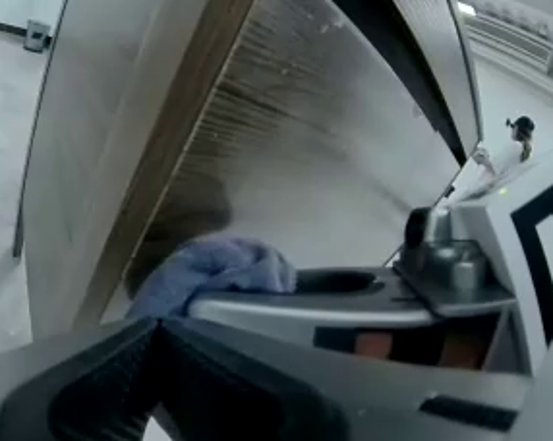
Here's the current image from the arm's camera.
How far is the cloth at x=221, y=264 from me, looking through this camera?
Approximately 14.5 centimeters
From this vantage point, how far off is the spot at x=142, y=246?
Approximately 15.1 centimeters
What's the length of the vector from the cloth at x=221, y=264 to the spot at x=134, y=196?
Approximately 5.5 centimeters
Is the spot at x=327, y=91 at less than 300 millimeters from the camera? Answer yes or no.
Yes
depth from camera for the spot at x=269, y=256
Approximately 15.6 centimeters
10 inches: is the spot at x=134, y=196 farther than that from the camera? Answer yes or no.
No
